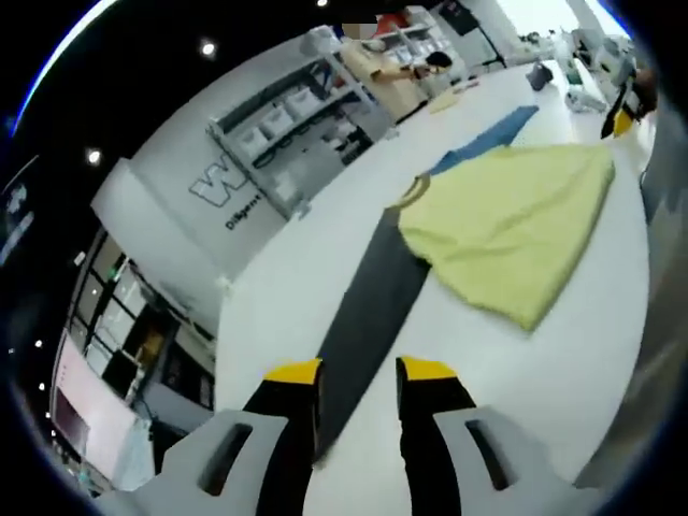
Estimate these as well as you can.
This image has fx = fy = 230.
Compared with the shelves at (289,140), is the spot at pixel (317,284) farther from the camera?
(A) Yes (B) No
B
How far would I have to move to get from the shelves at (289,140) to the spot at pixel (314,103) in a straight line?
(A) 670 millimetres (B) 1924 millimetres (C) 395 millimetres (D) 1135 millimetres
A
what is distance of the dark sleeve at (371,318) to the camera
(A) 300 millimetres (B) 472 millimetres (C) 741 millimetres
A
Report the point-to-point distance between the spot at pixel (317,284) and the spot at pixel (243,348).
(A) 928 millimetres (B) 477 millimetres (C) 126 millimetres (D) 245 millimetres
D
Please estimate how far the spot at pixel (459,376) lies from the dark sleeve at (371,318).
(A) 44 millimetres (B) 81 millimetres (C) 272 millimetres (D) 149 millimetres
D
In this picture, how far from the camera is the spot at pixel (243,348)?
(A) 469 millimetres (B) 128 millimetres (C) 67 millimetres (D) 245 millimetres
A
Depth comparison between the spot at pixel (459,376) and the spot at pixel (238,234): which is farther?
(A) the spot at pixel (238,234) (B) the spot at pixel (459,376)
A
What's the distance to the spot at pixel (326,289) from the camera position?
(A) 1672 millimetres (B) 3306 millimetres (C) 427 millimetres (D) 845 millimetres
C
